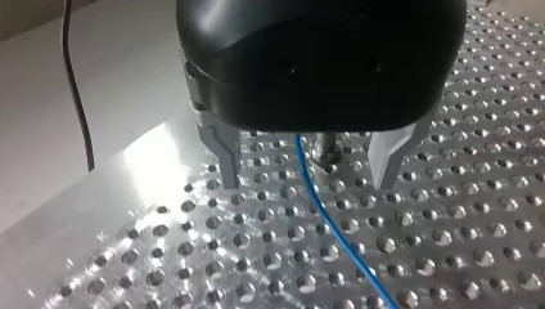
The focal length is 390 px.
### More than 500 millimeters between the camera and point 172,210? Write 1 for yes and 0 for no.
0

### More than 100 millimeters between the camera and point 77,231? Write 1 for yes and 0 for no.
1

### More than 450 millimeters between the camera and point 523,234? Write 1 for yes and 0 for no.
0

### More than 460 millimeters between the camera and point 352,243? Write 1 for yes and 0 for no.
0

